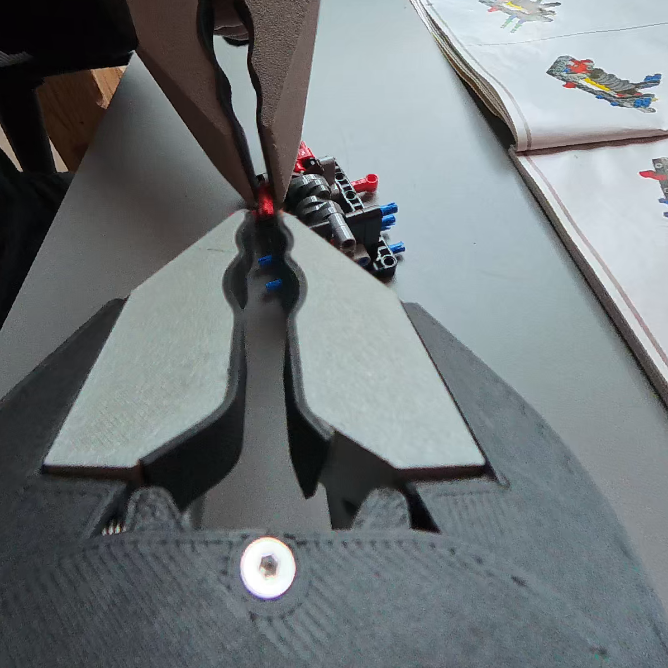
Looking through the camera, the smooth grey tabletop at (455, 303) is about 9 inches away.
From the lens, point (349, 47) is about 13 inches away.
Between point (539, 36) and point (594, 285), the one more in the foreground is point (594, 285).
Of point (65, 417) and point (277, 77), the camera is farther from point (277, 77).
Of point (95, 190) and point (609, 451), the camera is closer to point (609, 451).
